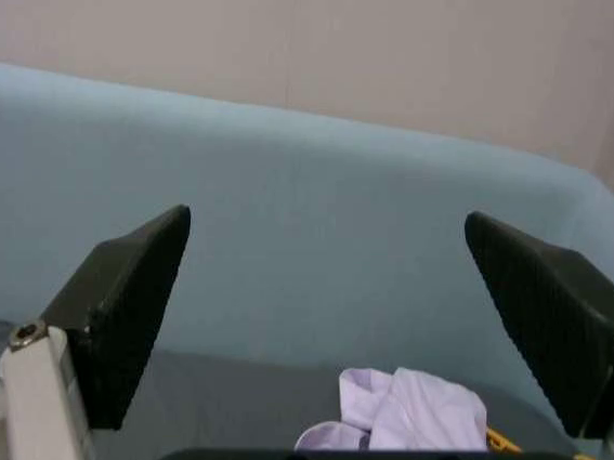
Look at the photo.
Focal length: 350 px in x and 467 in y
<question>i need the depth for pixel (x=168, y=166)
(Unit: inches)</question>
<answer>24.9</answer>
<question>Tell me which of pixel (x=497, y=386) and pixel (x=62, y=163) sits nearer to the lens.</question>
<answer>pixel (x=62, y=163)</answer>
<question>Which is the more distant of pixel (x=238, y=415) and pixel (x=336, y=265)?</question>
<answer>pixel (x=336, y=265)</answer>
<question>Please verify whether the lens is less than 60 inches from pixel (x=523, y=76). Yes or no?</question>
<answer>Yes.</answer>
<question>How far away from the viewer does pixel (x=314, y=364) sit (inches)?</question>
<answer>30.3</answer>
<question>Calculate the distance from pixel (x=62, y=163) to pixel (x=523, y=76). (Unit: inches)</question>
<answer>36.0</answer>
